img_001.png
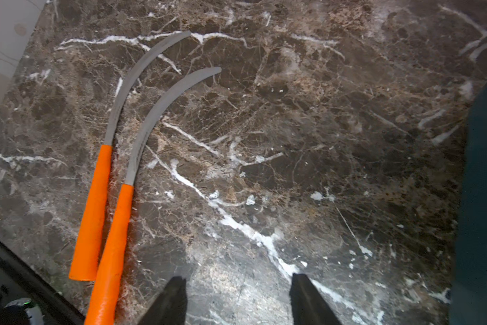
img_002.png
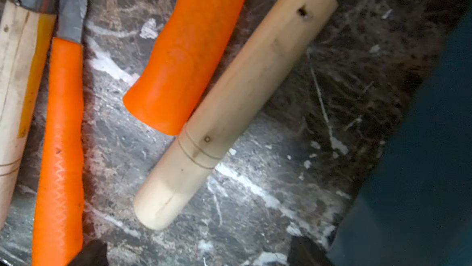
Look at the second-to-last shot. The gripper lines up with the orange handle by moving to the left.
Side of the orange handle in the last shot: left.
